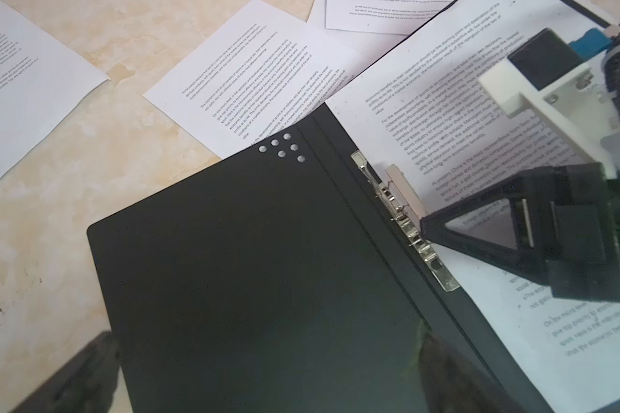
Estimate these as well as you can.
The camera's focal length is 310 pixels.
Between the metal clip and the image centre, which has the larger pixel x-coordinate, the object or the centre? The object.
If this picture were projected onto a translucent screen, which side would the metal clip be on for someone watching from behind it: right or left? Left.
